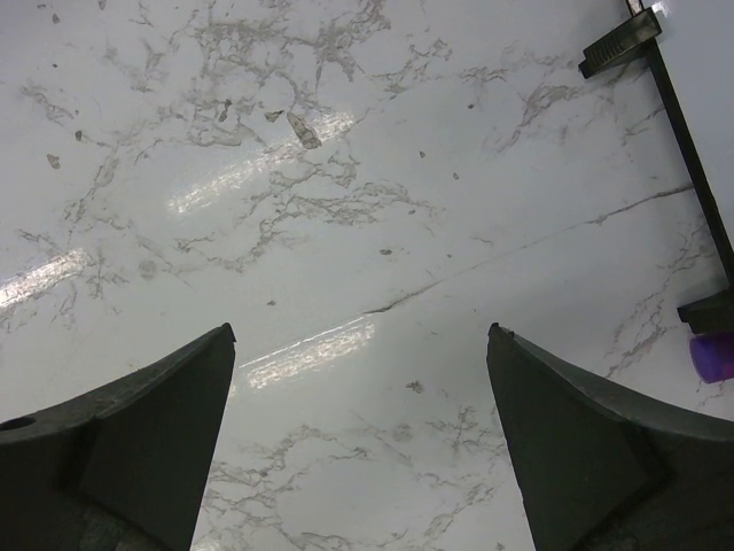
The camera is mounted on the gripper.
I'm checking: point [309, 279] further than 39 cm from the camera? no
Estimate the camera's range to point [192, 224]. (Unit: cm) 28.2 cm or so.
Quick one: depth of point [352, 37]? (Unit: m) About 0.253 m from the camera.
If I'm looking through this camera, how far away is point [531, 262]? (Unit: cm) Close to 25.7 cm.
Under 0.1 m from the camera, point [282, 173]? no
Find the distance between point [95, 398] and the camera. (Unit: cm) Around 8.9 cm.
